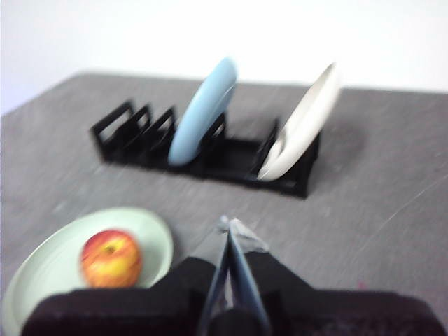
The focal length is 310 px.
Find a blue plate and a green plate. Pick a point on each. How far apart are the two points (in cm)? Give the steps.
Blue plate: pixel (208, 103), depth ≈ 44.4 cm
Green plate: pixel (50, 272), depth ≈ 43.3 cm
Gap across the image ≈ 31.8 cm
Depth gap = 44.4 - 43.3 = 1.1 cm
Distance = sqrt(gap across the image^2 + depth gap^2) = sqrt(31.8^2 + 1.1^2) = 31.8 cm
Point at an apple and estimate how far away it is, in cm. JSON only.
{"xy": [110, 255], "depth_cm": 36.1}
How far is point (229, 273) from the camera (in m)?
0.126
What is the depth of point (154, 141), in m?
0.602
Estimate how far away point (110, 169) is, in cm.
60.9
